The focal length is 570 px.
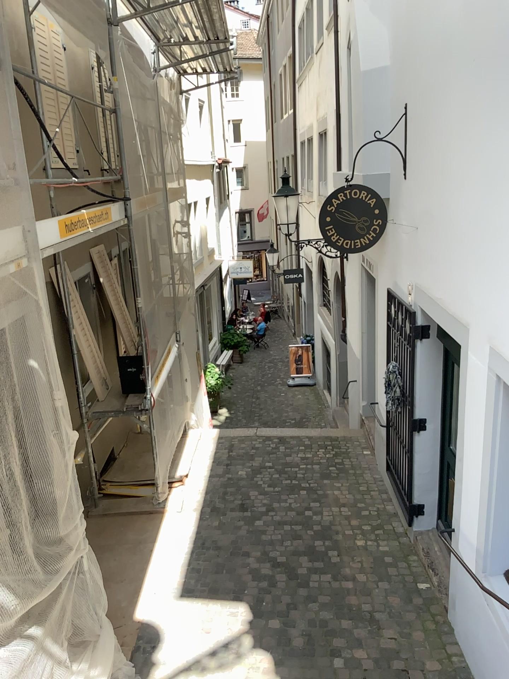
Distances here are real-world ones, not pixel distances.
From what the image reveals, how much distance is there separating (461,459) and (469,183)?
1.65 m

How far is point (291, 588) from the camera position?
183 inches

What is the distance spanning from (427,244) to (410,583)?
2764 mm

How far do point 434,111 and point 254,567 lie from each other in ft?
12.8

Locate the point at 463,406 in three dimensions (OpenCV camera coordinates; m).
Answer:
(1.27, 0.42, 3.45)

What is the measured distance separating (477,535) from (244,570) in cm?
228

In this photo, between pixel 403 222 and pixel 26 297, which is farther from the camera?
pixel 403 222

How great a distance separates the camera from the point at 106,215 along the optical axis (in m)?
4.30

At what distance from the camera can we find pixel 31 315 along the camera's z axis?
2801 mm

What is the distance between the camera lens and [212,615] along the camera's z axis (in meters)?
4.33

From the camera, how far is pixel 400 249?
489cm

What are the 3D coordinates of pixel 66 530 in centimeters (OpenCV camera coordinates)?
(-105, 107, 313)

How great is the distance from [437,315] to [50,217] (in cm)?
278

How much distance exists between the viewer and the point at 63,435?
304 centimetres

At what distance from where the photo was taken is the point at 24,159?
2779 millimetres

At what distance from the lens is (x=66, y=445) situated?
3.07 m

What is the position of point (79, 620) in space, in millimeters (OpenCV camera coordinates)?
(-1066, 1714, 3430)

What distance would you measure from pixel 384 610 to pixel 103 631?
2.09 m

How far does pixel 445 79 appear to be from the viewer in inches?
139
